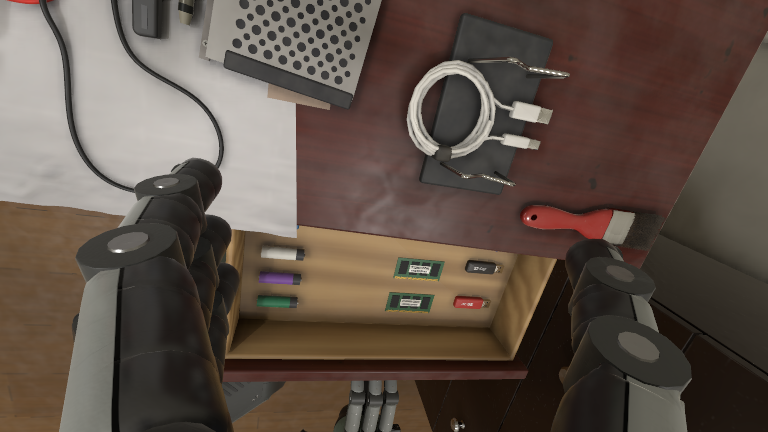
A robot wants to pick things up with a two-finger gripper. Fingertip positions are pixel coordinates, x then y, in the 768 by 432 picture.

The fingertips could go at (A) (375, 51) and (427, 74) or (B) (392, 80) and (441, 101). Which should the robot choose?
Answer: B

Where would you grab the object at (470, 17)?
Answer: [[457, 118], [545, 137]]

